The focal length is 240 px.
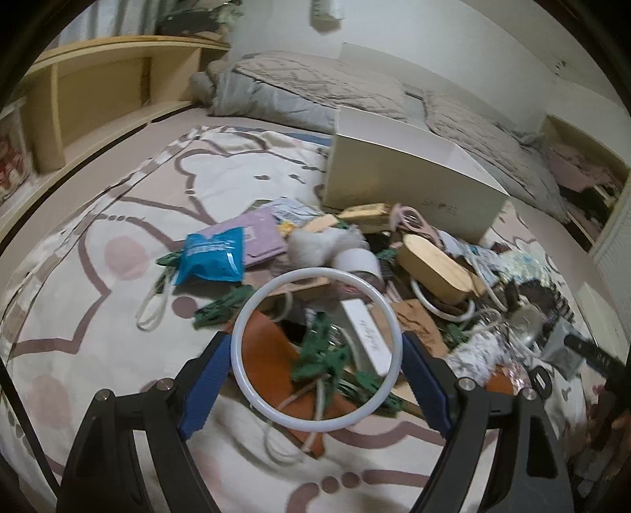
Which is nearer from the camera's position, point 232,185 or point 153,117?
point 232,185

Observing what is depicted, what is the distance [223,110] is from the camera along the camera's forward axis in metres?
0.641

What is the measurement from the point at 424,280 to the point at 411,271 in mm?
17

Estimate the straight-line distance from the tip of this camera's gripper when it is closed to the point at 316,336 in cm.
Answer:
2.8

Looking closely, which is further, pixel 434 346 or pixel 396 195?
pixel 396 195

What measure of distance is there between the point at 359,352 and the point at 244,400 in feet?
0.279

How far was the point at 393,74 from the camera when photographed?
0.874 m

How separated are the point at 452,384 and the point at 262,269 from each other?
0.585ft

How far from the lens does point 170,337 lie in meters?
0.154

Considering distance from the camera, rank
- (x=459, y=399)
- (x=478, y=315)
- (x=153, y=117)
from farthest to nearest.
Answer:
(x=153, y=117), (x=478, y=315), (x=459, y=399)

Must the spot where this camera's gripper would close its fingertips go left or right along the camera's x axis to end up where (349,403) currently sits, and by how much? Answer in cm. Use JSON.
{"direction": "right", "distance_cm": 2.5}

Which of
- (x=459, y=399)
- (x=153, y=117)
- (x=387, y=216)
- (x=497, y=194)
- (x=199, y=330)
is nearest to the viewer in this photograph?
(x=459, y=399)

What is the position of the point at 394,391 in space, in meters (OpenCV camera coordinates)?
(0.061, 0.091, 0.158)

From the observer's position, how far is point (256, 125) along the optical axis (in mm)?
651

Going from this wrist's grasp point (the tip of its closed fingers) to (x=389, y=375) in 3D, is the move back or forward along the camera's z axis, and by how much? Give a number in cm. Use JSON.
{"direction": "back", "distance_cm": 3.2}

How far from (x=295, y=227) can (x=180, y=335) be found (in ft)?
0.498

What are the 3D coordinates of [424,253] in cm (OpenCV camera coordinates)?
(11.4, -1.7, 23.1)

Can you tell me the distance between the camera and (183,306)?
17.9 centimetres

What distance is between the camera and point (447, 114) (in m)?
0.768

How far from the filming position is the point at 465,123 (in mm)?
758

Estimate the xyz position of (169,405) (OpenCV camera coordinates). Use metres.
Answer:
(-0.048, 0.046, 0.062)

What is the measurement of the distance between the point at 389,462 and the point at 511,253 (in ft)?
1.232

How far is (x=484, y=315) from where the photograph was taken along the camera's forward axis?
214mm

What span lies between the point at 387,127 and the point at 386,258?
0.394m

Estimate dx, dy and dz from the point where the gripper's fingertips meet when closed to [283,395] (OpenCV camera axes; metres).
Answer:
(-0.019, 0.044, 0.007)

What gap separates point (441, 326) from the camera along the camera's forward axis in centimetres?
21.7

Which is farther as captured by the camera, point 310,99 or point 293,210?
point 310,99
